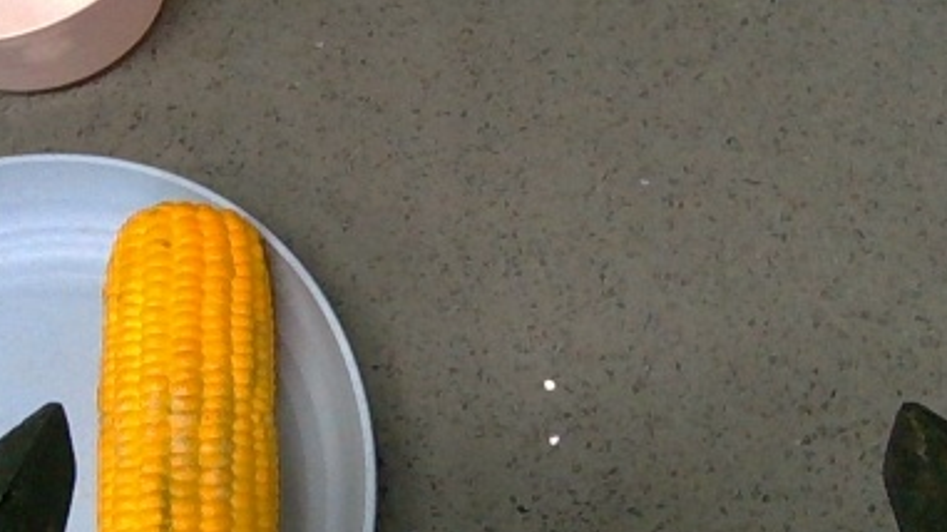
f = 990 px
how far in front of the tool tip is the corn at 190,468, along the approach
Close to 10.6 cm.
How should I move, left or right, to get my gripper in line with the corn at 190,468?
Left for the corn at 190,468.
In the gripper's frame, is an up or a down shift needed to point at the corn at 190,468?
The gripper should go down.
